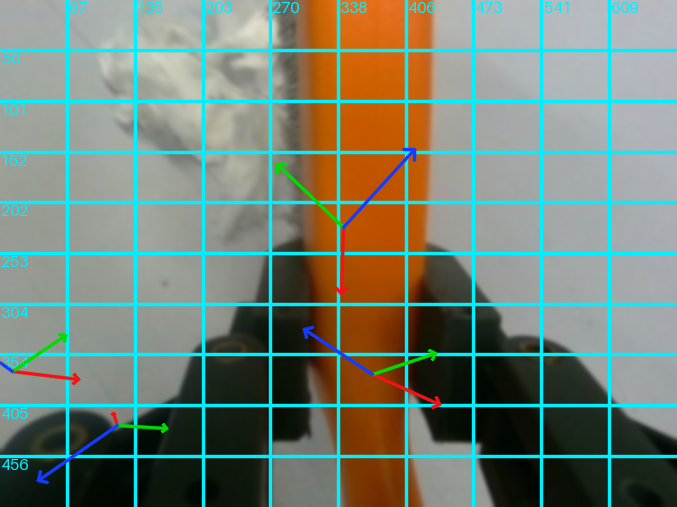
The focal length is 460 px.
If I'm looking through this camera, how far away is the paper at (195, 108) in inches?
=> 8.7 inches.
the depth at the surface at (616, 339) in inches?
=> 7.4 inches.
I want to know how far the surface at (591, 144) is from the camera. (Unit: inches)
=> 8.5 inches.
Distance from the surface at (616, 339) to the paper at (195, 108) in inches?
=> 8.3 inches.
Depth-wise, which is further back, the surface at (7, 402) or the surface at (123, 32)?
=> The surface at (123, 32).
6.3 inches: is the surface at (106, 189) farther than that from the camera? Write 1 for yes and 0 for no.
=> 1
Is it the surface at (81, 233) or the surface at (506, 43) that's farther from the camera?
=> The surface at (506, 43).
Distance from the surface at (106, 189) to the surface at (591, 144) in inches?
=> 8.8 inches.
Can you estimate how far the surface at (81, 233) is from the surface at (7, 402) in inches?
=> 3.0 inches.
